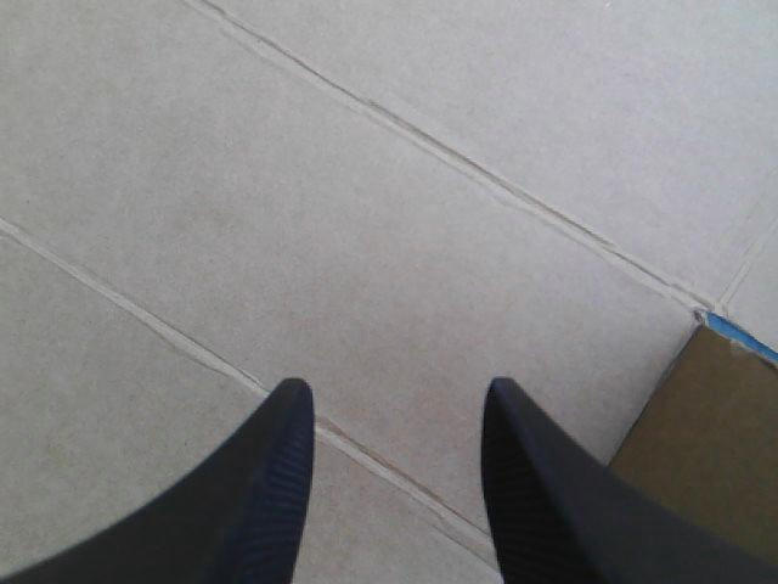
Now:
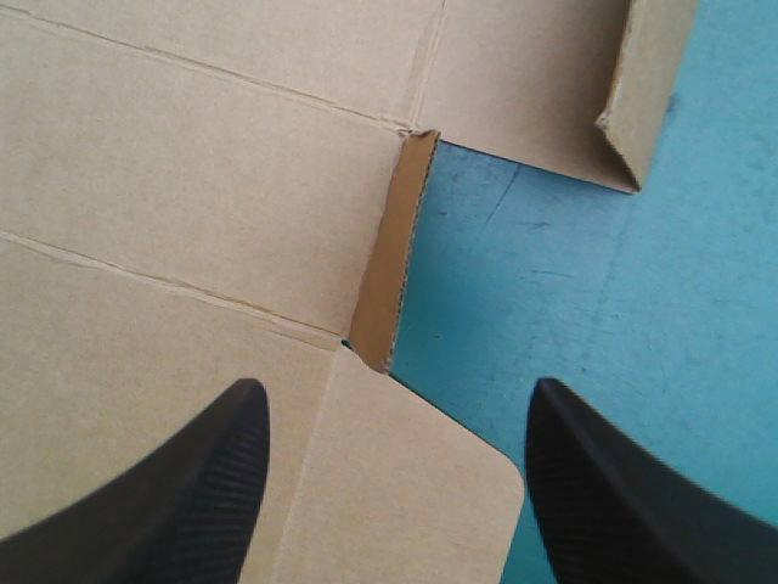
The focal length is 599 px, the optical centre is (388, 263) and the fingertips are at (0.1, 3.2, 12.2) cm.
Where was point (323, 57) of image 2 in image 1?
[615, 179]
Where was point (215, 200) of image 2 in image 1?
[407, 329]
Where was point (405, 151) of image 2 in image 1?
[695, 340]
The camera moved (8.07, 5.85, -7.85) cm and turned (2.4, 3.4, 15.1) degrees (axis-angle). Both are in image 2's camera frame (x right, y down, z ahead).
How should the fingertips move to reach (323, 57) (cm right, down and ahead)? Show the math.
In image 1: (615, 179)
Lens distortion: small
Without the rotation = (615, 179) rotated by (-2.4, -3.4, -15.1) degrees = (549, 155)
Shift in x = 549 - 323 = 226 px
Pixels from centre = 549 - 388 = 161 px
Depth = (focal length · move right - pixels from centre · move ahead) / shift = (599 · 8.07 - 161 · (-7.85)) / 226 = (4833.93 - (-1263.85)) / 226 = 6097.78 / 226 = 27.0 cm
Right of the camera = (x - centre x) · depth / focal length = (323 - 388) · 27.0 / 599 = -2.9 cm
Down from the camera = (y - centre y) · depth / focal length = (57 - 263) · 27.0 / 599 = -9.3 cm
Offset = (right, down, depth) - fingertips = (-2.9, -9.3, 27.0) - (0.1, 3.2, 12.2) = (-3.0, -12.5, 14.8) cm
If I closed now, would that point be between the fingertips? no
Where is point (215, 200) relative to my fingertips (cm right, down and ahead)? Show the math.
In image 1: (407, 329)
Lens distortion: small
Without the rotation = (407, 329) rotated by (-2.4, -3.4, -15.1) degrees = (392, 352)
Shift in x = 392 - 215 = 177 px
Pixels from centre = 392 - 388 = 4 px
Depth = (focal length · move right - pixels from centre · move ahead) / shift = (599 · 8.07 - 4 · (-7.85)) / 177 = (4833.93 - (-31.4)) / 177 = 4865.33 / 177 = 27.5 cm
Right of the camera = (x - centre x) · depth / focal length = (215 - 388) · 27.5 / 599 = -7.9 cm
Down from the camera = (y - centre y) · depth / focal length = (200 - 263) · 27.5 / 599 = -2.9 cm
Offset = (right, down, depth) - fingertips = (-7.9, -2.9, 27.5) - (0.1, 3.2, 12.2) = (-8.0, -6.1, 15.3) cm
If I closed now, would that point be between the fingertips? no
